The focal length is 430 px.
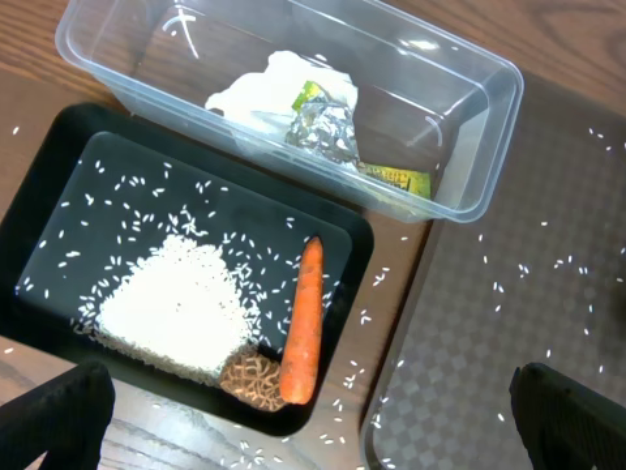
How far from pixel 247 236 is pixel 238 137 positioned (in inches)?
3.82

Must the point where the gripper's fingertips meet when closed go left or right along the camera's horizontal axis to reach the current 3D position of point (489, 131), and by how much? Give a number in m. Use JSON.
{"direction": "right", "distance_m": 0.138}

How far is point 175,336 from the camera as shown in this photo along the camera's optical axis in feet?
1.164

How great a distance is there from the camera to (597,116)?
428 mm

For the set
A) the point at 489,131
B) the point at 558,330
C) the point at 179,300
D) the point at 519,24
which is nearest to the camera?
the point at 489,131

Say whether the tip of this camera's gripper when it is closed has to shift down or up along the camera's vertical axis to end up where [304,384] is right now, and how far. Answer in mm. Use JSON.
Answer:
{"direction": "down", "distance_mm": 81}

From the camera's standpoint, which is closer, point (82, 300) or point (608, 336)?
point (82, 300)

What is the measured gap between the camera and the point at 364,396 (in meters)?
0.372

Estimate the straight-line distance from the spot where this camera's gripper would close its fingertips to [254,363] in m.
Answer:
0.261

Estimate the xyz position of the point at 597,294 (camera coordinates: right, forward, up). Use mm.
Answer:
(277, 407, -58)

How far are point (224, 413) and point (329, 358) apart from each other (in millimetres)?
95

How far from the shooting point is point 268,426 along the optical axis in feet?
1.115

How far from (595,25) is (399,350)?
0.402m

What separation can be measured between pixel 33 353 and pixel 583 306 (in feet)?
1.621

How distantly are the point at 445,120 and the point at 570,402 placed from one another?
36.6 cm

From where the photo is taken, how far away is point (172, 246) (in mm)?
363

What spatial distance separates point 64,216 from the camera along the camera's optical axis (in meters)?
0.355

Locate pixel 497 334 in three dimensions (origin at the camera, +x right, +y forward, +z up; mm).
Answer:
(171, 390, -92)

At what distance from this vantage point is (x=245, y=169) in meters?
0.365

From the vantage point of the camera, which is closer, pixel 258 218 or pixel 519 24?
pixel 258 218

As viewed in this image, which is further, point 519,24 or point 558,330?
point 519,24

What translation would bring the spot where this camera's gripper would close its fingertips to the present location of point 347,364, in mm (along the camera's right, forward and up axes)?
(31, 278, -80)

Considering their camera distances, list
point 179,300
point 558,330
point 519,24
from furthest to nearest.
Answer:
point 519,24, point 558,330, point 179,300

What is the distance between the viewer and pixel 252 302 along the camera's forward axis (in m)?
0.365

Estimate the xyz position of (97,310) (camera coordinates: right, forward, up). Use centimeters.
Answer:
(-17.9, 35.0, -6.2)

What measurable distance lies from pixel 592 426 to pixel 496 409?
1.172ft

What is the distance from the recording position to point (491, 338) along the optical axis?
38.9 cm
